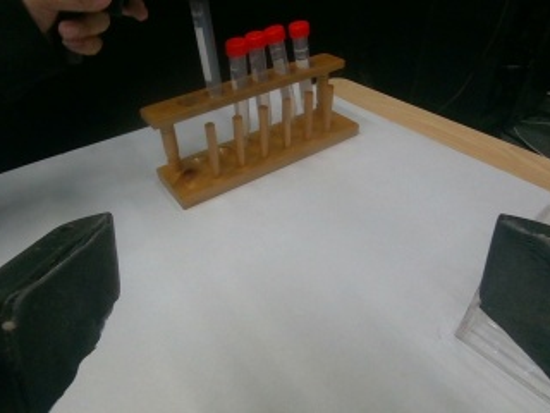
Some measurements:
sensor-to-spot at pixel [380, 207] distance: 36 cm.
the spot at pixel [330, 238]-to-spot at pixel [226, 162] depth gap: 7 cm.
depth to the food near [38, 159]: No food visible.
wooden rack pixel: [258, 162]
